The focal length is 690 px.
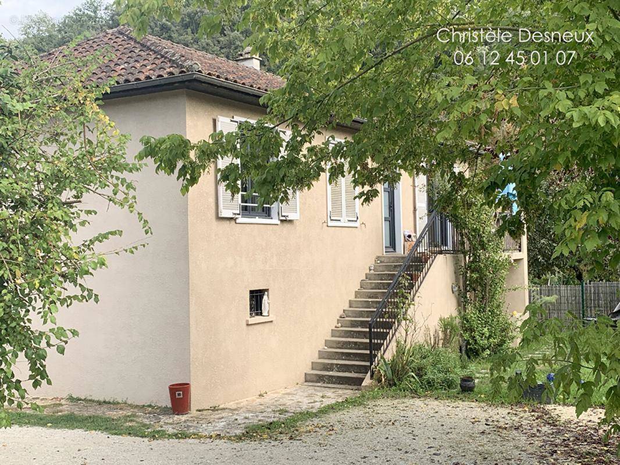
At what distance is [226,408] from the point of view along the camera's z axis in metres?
11.0

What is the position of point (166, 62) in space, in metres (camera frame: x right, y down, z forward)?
(-2.40, -2.84, 11.48)

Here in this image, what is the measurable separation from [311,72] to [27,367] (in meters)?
7.73

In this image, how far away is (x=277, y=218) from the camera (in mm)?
12938

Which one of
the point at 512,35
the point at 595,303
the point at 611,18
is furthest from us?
the point at 595,303

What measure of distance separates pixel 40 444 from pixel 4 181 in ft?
14.5

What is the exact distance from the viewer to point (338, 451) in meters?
8.23

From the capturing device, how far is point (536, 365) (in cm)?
499

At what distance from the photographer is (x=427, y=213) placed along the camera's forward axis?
1819 cm

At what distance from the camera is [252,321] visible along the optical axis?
476 inches

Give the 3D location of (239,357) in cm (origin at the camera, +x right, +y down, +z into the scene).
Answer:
(-120, 214, 1178)

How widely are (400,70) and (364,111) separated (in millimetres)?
715

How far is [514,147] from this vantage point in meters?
7.93

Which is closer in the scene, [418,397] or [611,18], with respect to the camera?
[611,18]

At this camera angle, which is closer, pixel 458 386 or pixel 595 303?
pixel 458 386

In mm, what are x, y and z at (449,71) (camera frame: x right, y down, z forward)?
(1577, -1819, 7754)

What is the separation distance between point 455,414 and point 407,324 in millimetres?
3335

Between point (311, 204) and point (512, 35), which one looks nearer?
point (512, 35)

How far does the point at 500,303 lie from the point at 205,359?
27.1 ft

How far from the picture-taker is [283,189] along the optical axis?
803 cm

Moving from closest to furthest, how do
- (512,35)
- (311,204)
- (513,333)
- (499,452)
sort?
(512,35) → (499,452) → (311,204) → (513,333)

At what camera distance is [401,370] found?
482 inches

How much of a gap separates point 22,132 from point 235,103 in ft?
20.0
